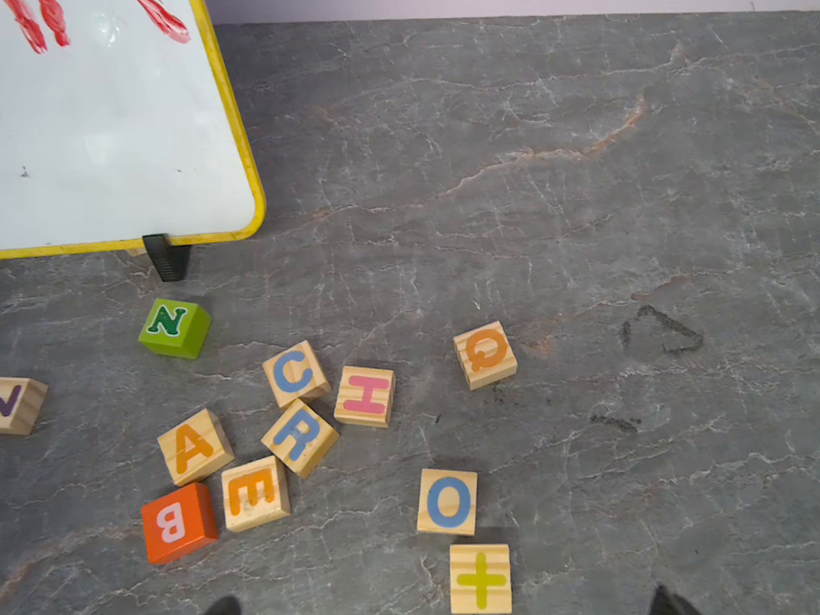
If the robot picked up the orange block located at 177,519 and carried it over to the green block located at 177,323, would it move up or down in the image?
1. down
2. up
2
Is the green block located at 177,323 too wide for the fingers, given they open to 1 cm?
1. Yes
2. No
1
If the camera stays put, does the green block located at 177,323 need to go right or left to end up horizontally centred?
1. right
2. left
1
